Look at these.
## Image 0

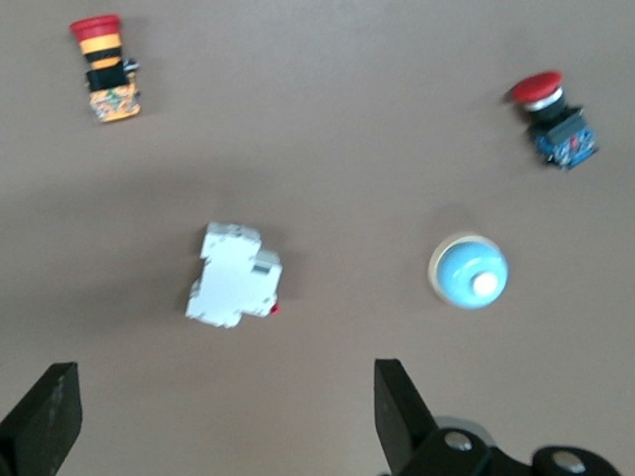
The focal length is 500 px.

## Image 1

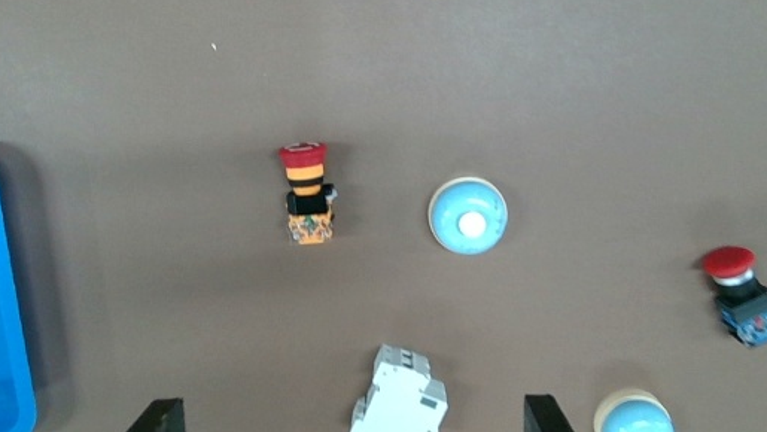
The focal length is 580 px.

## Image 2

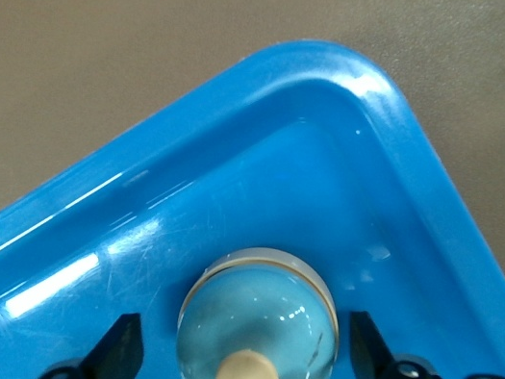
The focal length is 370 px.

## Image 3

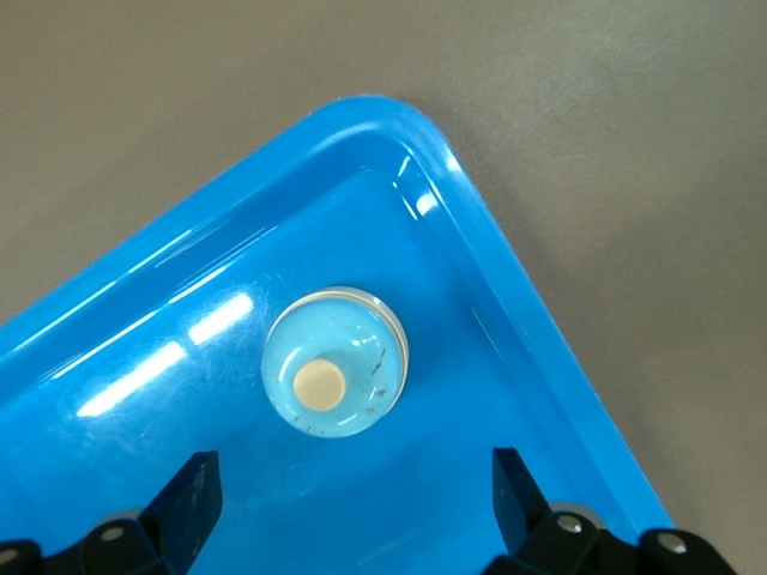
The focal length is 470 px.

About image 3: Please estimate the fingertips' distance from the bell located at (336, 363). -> 1.4 in
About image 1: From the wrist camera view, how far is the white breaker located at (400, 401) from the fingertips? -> 13.0 in
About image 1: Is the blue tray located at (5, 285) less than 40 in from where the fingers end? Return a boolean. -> True
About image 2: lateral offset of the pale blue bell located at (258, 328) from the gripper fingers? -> Right: 0.3 in
